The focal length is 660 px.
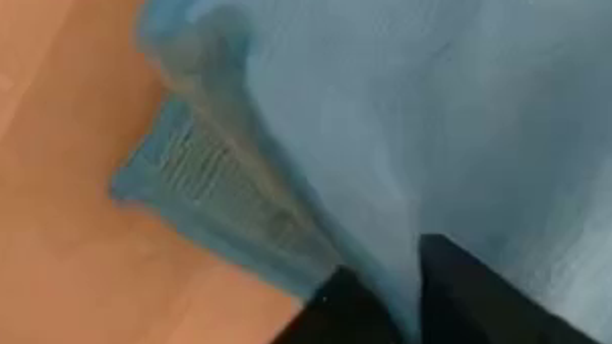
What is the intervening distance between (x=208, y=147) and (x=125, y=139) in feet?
0.05

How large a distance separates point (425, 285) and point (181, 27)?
6.1 cm

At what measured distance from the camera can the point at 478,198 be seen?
0.14 m

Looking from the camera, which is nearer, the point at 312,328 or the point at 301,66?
the point at 312,328

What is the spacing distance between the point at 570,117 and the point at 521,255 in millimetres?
31

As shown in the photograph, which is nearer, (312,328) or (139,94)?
(312,328)

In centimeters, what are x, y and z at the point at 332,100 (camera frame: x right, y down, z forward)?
(0.5, -1.3, 12.4)

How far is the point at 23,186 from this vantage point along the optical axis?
0.12 meters

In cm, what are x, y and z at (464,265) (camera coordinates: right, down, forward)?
(2.2, 1.3, 9.1)

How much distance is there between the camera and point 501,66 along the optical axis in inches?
5.10

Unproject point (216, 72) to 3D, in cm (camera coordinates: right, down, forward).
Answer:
(-1.5, -1.8, 11.7)

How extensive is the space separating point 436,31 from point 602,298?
0.244ft

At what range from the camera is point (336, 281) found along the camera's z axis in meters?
0.09

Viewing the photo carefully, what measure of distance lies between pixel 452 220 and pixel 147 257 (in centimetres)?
6.1

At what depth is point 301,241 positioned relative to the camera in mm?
131

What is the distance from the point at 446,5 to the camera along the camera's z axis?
4.89 inches

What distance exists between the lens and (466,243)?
0.14m

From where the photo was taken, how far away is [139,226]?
12.7 cm

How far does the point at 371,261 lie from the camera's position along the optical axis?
0.09m

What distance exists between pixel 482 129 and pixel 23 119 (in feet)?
0.28

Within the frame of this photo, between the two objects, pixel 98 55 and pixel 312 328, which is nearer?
pixel 312 328
